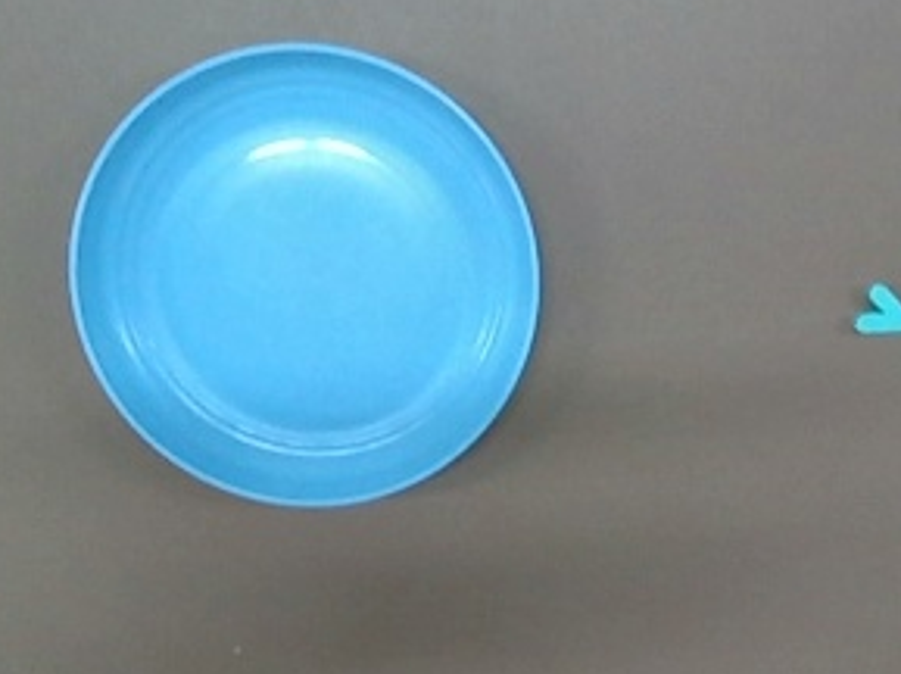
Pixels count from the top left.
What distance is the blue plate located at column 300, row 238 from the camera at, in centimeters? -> 53 cm
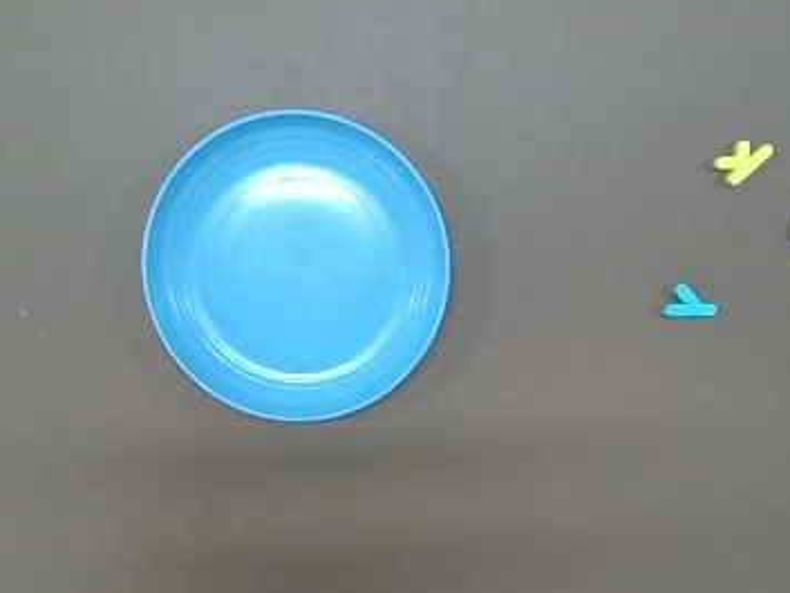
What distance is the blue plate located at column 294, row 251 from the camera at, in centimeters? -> 57 cm
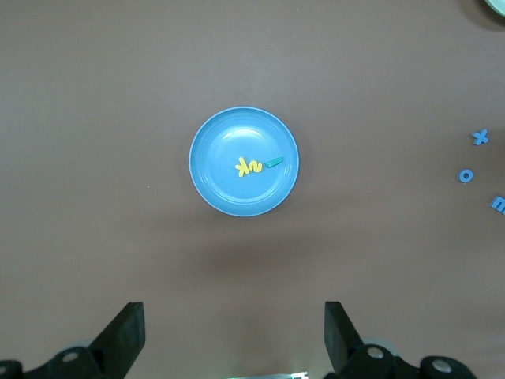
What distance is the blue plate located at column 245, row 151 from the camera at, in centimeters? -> 56 cm
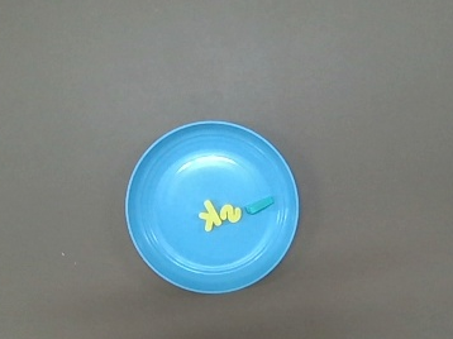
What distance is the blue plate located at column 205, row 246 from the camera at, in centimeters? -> 58 cm
